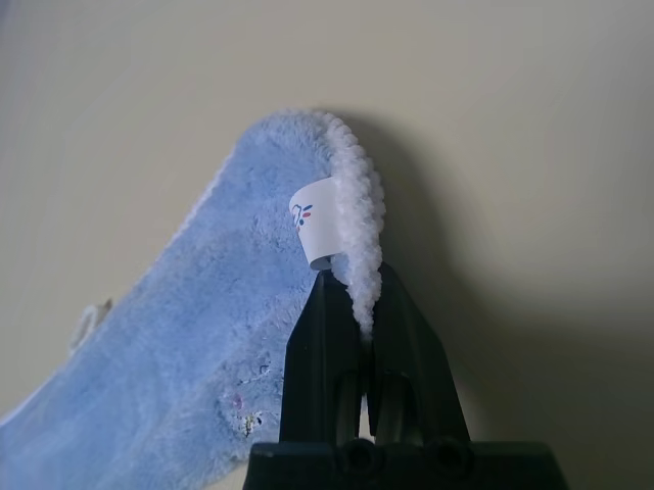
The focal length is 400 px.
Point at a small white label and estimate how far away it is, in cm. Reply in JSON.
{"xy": [312, 206], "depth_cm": 12.9}
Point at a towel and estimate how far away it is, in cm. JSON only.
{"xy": [161, 400], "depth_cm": 20.8}
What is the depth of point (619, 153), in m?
0.121
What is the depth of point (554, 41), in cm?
13.3
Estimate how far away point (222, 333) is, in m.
0.176
